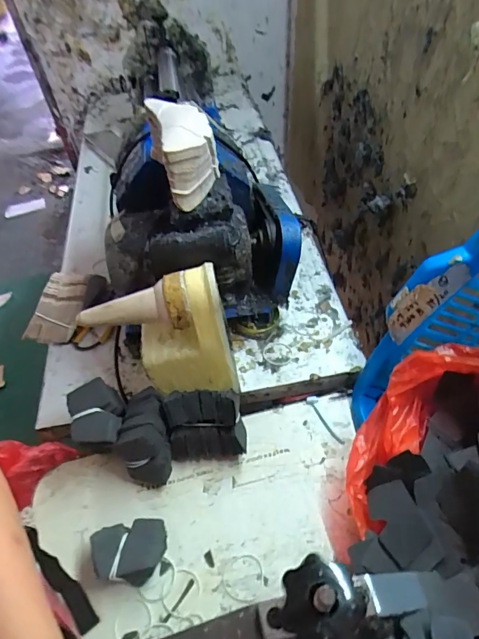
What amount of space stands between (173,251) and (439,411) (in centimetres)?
39.7

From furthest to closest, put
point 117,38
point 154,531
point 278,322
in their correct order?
1. point 117,38
2. point 278,322
3. point 154,531

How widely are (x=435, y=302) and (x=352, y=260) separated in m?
0.774

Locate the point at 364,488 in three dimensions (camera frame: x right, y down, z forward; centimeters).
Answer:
(15.2, 20.5, 51.2)

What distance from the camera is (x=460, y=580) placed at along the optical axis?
407 millimetres

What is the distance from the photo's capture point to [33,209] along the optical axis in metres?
2.373

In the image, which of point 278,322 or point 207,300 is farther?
point 278,322

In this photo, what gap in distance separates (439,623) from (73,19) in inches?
65.37

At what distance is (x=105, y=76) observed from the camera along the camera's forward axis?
141.6cm

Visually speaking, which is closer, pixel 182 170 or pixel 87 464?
pixel 182 170

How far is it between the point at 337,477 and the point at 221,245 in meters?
0.356

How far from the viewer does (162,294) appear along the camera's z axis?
1.726ft

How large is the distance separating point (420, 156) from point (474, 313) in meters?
0.541

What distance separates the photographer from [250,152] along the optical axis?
117.8 centimetres

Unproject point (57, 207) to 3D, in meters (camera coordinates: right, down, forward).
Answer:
(-1.043, -0.640, 2.417)

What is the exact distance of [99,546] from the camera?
1.660 feet

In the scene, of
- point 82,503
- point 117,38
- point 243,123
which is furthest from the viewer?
point 117,38

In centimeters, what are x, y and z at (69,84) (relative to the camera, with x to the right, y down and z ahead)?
(-58.7, -81.4, 145.7)

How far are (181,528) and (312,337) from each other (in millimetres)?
355

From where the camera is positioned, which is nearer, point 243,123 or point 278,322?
point 278,322

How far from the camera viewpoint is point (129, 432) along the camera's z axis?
545 millimetres

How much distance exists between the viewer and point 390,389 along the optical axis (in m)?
0.522

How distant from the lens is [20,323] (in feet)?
6.428
